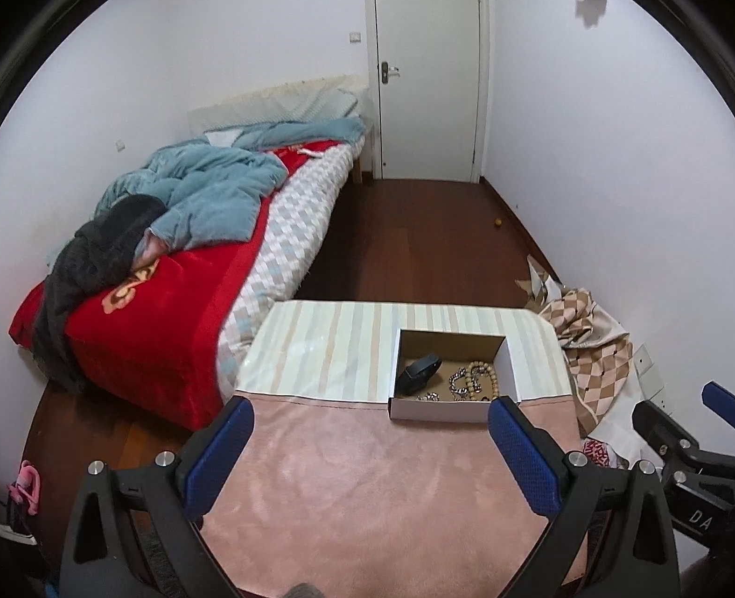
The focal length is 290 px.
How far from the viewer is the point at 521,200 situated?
1.585m

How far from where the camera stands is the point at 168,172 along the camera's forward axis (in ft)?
2.893

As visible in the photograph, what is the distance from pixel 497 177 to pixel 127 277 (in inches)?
91.62

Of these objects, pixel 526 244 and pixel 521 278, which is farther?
pixel 526 244

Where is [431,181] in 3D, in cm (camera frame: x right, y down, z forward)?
(55.3, -102.5, 231.1)

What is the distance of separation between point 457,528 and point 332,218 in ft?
5.898

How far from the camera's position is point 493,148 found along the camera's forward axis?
1.890 meters

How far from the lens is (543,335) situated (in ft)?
1.594

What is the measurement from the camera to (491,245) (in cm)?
154.9

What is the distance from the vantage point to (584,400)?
0.627m

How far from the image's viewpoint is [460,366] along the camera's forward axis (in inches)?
18.05

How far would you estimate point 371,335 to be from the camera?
0.520 meters

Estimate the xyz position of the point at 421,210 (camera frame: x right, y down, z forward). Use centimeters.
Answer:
(36.7, -61.5, 188.3)

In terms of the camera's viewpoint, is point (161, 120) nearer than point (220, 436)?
No

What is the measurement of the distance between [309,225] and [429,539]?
82.2 cm

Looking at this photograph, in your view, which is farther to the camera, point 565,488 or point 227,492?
point 227,492

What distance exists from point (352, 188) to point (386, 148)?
46.3 centimetres

